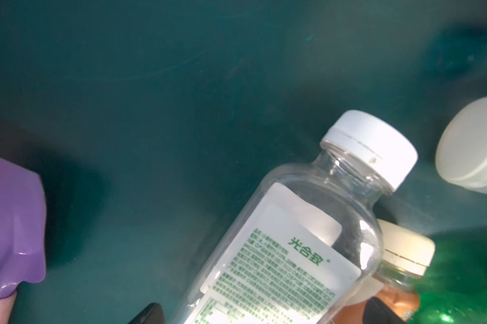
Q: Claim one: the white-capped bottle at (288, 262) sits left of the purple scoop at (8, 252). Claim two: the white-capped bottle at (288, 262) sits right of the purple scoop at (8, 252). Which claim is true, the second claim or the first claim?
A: The second claim
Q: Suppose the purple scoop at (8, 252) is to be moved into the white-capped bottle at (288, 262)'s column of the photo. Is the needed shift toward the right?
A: Yes
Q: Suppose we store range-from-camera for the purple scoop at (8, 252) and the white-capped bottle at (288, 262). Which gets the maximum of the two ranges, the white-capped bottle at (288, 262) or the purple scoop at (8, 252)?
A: The purple scoop
